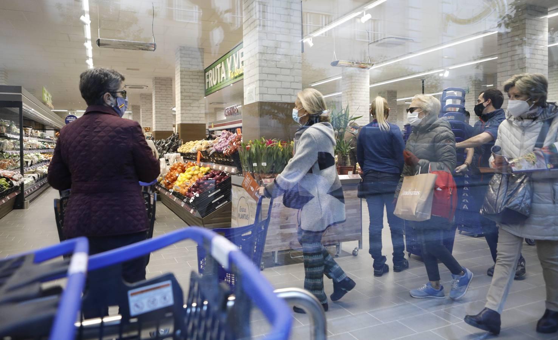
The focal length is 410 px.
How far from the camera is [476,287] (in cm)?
341

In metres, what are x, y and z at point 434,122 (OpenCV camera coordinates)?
(1.28, -0.39, 3.39)

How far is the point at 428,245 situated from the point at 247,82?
3513 mm

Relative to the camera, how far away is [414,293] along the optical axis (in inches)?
125

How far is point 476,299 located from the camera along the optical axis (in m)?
3.15

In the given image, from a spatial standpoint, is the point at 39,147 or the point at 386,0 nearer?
the point at 386,0

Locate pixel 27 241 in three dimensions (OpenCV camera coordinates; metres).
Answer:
(-2.59, 0.74, 4.23)

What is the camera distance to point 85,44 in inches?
285

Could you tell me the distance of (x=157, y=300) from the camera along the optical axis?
821 mm

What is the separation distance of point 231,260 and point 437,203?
280 cm

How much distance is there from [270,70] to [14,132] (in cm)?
597

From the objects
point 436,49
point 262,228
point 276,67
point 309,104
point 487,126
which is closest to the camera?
point 262,228

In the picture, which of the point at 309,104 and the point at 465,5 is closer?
the point at 309,104

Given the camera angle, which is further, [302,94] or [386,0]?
[386,0]

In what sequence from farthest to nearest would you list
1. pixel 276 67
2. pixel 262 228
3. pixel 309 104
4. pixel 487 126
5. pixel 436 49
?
pixel 436 49 → pixel 276 67 → pixel 487 126 → pixel 309 104 → pixel 262 228

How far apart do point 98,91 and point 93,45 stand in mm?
5995

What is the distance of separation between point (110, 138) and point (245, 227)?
2.70ft

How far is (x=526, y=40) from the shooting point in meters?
4.65

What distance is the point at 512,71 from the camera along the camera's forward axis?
184 inches

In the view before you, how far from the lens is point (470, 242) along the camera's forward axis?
480cm

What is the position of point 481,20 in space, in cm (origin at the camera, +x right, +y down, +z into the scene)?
(275, -203, 557)

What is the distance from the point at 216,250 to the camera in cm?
74

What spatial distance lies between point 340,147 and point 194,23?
15.0 ft
